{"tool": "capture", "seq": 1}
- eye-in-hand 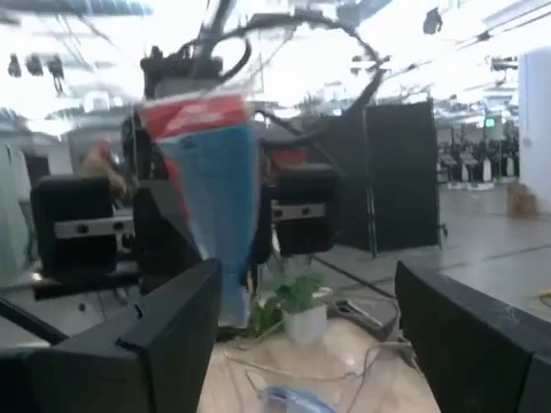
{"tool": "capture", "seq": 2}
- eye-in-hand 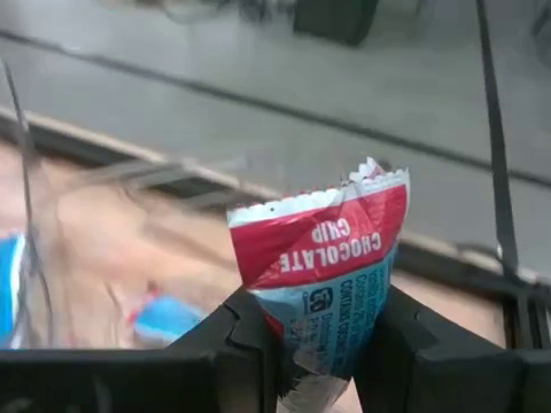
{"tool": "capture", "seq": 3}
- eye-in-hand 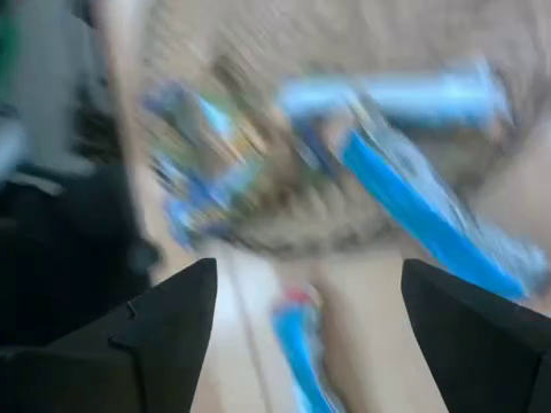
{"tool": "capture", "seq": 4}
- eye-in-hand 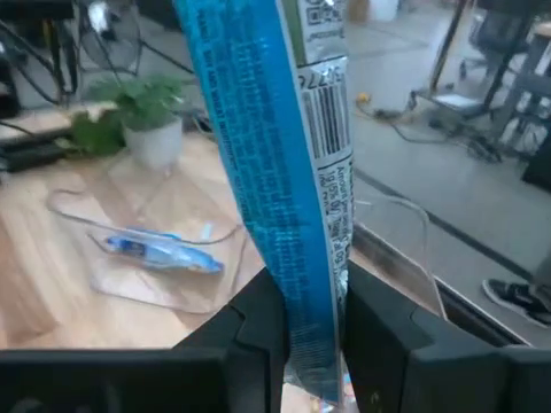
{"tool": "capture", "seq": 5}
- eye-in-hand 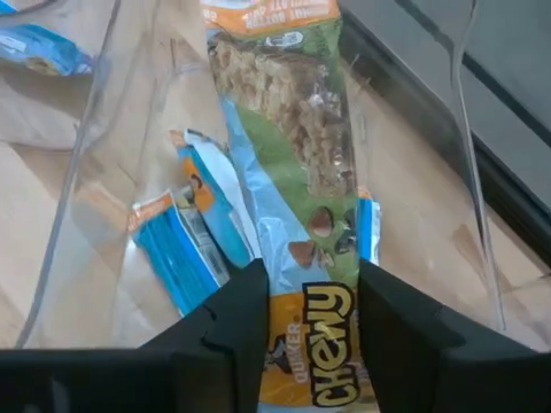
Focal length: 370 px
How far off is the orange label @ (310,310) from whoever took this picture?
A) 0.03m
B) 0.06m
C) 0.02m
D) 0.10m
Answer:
D) 0.10m
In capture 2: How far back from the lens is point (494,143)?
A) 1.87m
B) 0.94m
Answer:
A) 1.87m
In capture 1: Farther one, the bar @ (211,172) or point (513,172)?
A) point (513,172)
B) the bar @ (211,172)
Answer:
A) point (513,172)
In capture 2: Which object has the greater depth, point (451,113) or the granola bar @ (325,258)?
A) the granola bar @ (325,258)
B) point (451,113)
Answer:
B) point (451,113)
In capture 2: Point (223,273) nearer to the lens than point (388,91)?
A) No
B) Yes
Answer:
B) Yes
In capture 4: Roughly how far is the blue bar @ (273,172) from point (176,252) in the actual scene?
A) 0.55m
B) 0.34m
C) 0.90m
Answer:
B) 0.34m
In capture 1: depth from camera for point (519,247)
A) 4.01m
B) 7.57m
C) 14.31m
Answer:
A) 4.01m
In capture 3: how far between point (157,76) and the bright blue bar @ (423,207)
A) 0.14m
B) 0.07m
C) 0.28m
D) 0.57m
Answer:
C) 0.28m
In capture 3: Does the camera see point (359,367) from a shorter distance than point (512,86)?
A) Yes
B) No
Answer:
B) No
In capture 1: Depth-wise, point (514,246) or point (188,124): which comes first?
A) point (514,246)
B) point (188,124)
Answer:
B) point (188,124)
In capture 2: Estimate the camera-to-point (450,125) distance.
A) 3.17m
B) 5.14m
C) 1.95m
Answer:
C) 1.95m
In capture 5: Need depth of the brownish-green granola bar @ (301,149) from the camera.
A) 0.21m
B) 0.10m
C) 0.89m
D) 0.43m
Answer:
B) 0.10m
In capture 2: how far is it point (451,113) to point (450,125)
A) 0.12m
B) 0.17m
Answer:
A) 0.12m
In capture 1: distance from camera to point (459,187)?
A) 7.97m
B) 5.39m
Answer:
B) 5.39m
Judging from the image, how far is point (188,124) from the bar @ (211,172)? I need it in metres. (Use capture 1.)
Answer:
0.02m.
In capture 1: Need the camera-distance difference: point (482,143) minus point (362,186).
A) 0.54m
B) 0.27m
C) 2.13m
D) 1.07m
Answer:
D) 1.07m
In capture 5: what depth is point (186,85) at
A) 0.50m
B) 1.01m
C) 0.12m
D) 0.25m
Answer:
D) 0.25m
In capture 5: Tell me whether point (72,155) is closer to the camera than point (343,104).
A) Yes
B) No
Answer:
B) No
